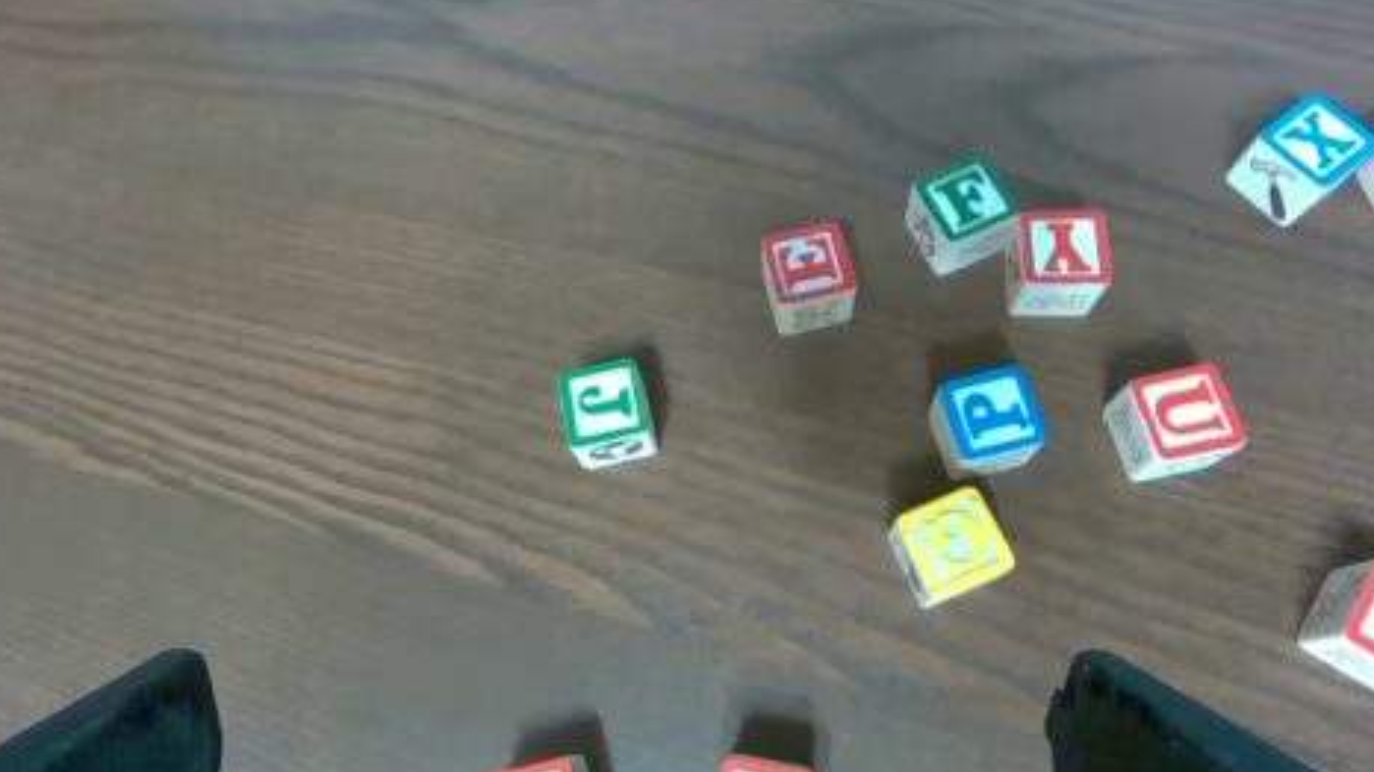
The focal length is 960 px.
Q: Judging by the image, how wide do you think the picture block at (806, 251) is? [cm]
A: 3.3 centimeters.
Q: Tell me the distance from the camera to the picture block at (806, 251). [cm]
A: 36.5 centimeters.
